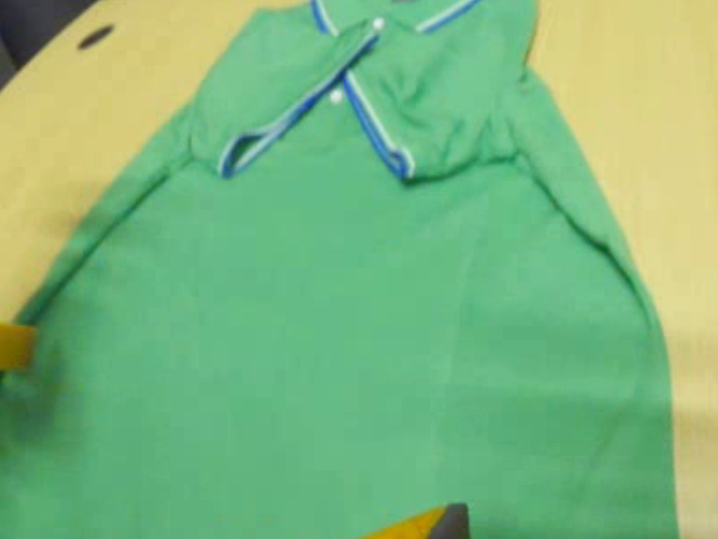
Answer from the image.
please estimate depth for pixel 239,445 The camera is 9.7 in from pixel 239,445.
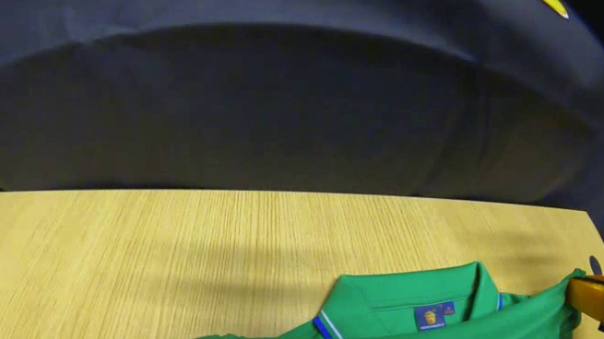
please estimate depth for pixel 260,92 The camera is 8.0 in from pixel 260,92.
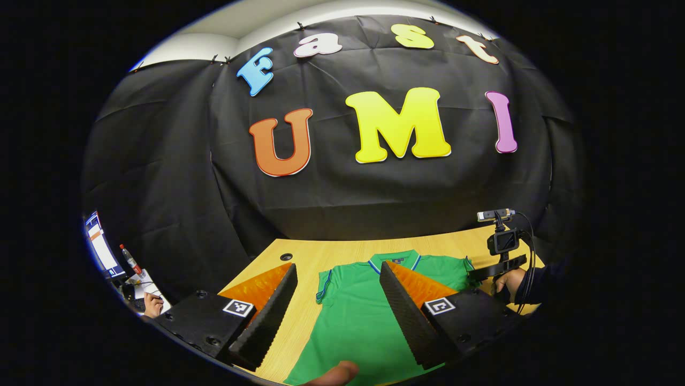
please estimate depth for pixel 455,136 The camera is 19.3 in from pixel 455,136.
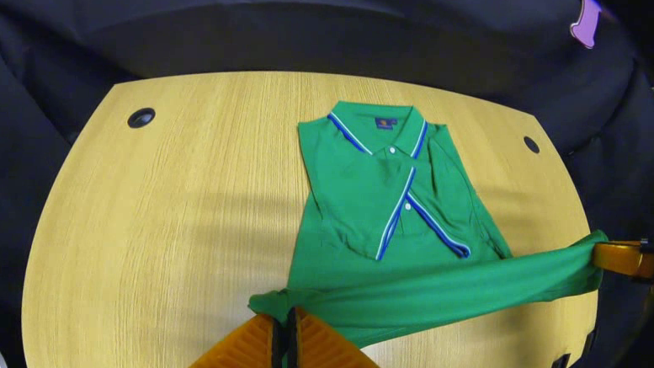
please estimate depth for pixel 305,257 The camera is 10.9 in from pixel 305,257.
